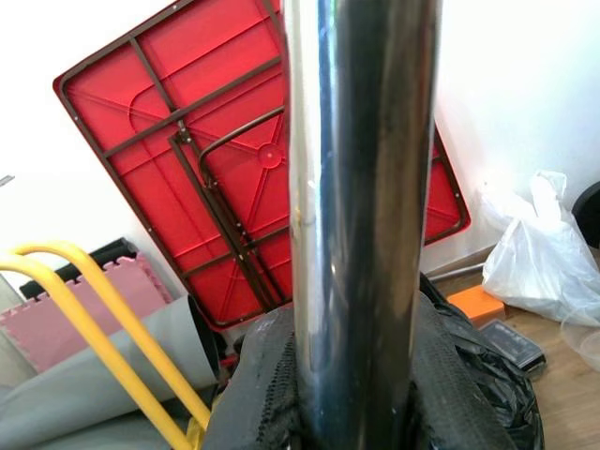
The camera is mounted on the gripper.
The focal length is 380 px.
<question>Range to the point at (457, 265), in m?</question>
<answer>1.154 metres</answer>
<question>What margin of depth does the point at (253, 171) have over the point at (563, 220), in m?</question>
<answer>0.177 metres</answer>
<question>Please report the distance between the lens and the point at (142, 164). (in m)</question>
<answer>1.057 metres</answer>
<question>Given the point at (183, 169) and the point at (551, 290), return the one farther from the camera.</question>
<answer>the point at (183, 169)</answer>
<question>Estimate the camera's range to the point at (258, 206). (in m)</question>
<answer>1.069 metres</answer>
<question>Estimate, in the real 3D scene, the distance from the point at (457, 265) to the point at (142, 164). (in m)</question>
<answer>0.963 metres</answer>
